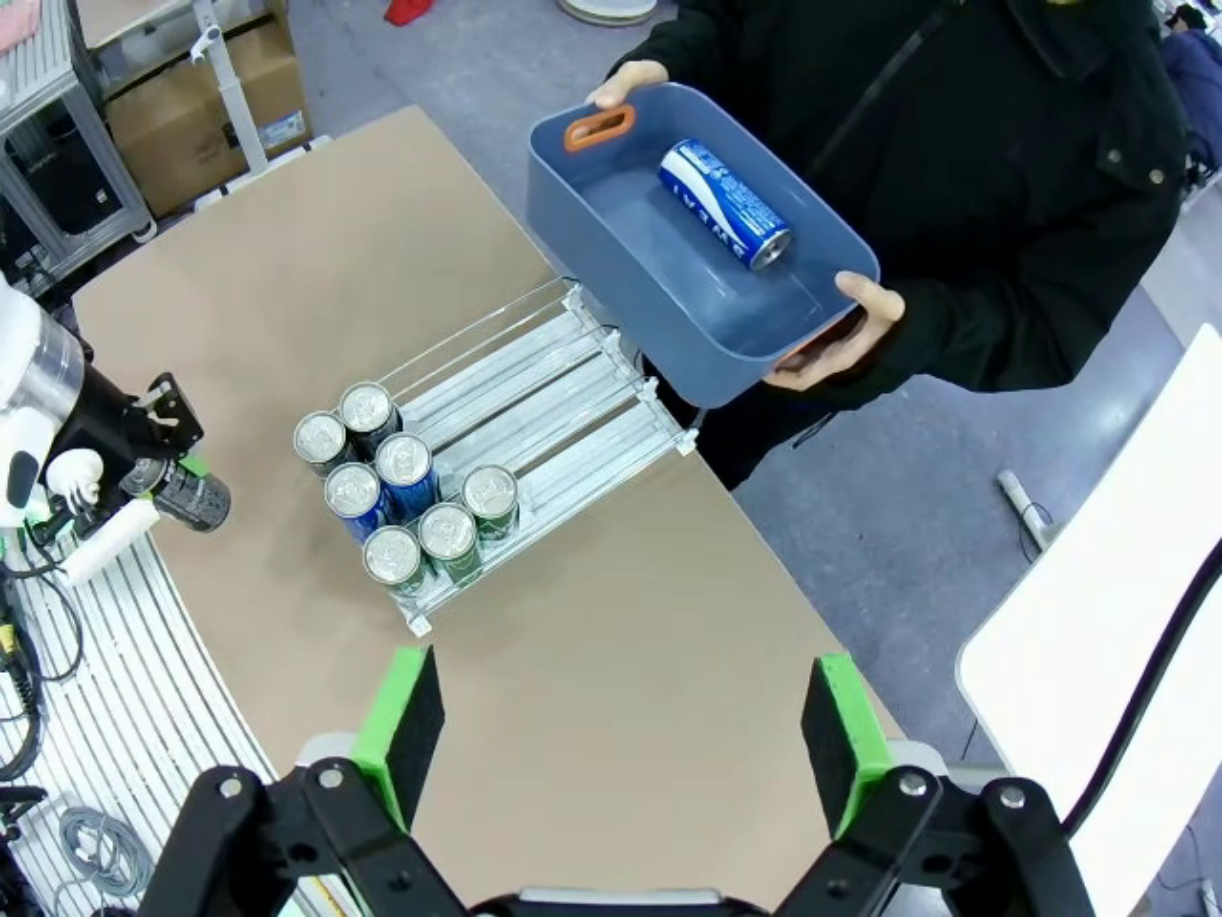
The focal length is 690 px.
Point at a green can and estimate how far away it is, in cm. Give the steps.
Location: (489, 488)
Endpoints: (466, 504), (518, 504)
Apparent size = 518 − 466 = 52 px
True size ≈ 4.6 cm
Distance from the camera = focal length × true size / apparent size = 690 × 4.6 / 52 = 61.0 cm
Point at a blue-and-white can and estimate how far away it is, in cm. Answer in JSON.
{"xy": [749, 228], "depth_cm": 57.6}
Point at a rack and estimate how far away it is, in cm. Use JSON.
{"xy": [531, 392], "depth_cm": 79.3}
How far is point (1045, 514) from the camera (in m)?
1.868
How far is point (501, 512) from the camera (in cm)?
60.7
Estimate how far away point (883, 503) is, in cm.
184.6
